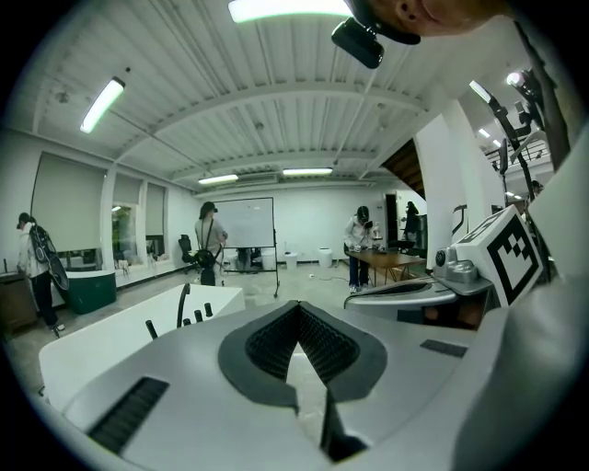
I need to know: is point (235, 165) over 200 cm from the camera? yes
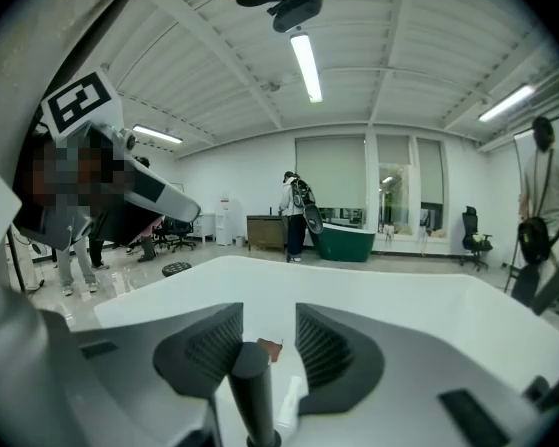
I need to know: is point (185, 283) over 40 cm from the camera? yes
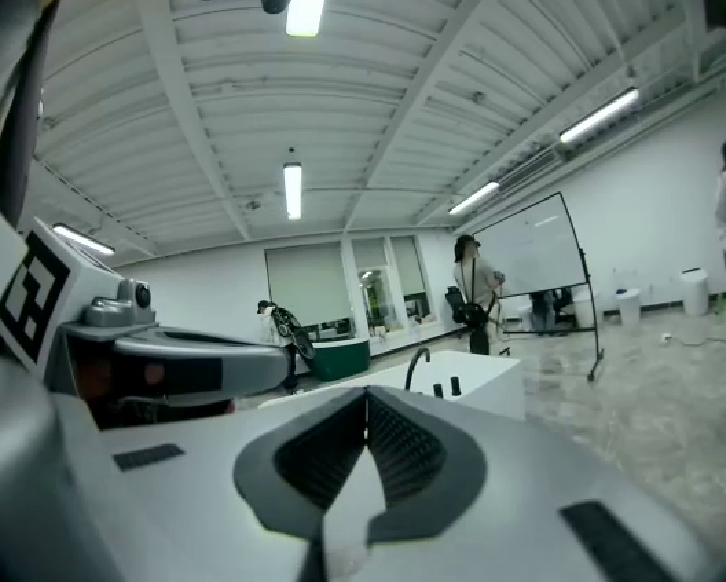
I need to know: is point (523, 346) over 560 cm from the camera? no
